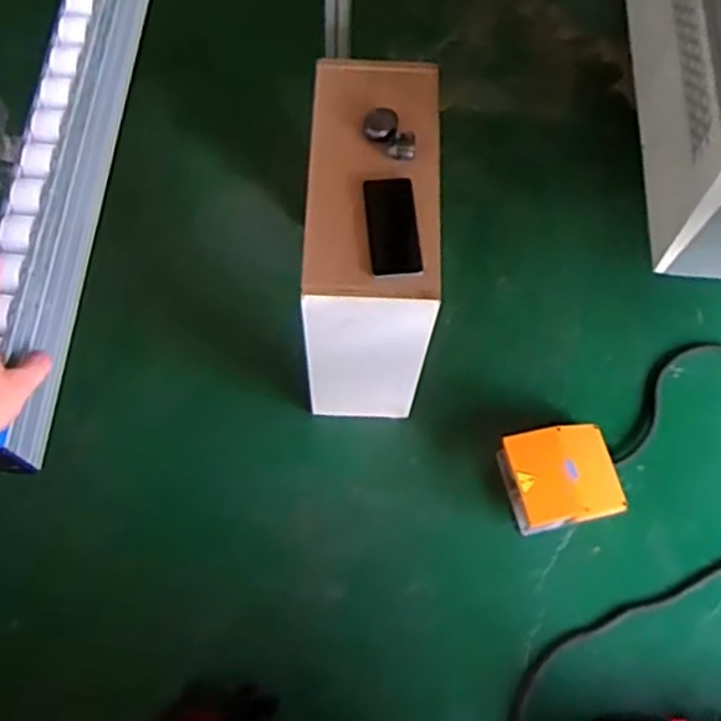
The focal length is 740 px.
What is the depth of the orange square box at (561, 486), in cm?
144.7
